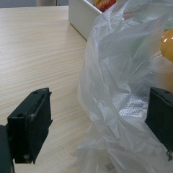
Q1. Tell me: the spot at 7,48 or the spot at 37,15, which is nearer the camera? Return JSON.
A1. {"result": "spot at 7,48"}

Q2. Who's farther from the camera here, the spot at 29,12 or the spot at 20,41? Return JSON.
A2. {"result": "spot at 29,12"}

Q3. What's the distance to the spot at 19,77 from the camera position, in centimetres? Return JSON.
A3. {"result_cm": 24.6}

Q4. From the camera, how far is the spot at 90,18, in centimetres? Return JSON.
A4. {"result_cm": 31.4}

Q5. What's the distance between the spot at 7,48 and the spot at 19,77, in centimetres? Return JSON.
A5. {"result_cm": 8.8}

Q6. Checking: how far is the spot at 45,97 from my camera right now, in centimetres? Return JSON.
A6. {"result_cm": 9.1}

